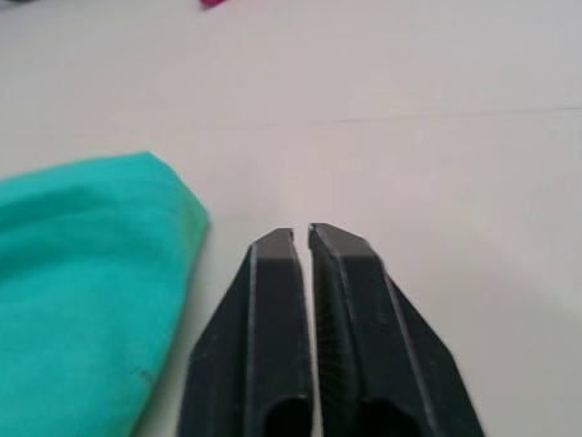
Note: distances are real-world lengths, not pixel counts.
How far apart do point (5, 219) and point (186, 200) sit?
0.190 feet

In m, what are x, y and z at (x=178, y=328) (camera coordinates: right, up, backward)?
(-0.034, -0.033, -0.151)

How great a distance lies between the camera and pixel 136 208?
0.490ft

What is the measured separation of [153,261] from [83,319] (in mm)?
25

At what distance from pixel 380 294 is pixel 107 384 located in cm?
8.1

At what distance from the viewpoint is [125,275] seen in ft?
0.49

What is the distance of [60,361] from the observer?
12.8cm

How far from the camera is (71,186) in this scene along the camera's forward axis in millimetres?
151

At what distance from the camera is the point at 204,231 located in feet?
0.60

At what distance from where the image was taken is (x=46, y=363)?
0.424ft

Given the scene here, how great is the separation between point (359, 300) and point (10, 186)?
13.5 centimetres

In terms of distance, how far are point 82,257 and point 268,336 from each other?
0.11m

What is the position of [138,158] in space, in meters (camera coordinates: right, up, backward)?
(-0.049, 0.019, -0.160)

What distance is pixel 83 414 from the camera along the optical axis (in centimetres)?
11.3

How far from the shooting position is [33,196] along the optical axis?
0.15m

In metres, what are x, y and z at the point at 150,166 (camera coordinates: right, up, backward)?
(-0.045, 0.016, -0.159)

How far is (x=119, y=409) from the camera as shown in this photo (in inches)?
4.56

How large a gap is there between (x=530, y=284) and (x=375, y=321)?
78mm
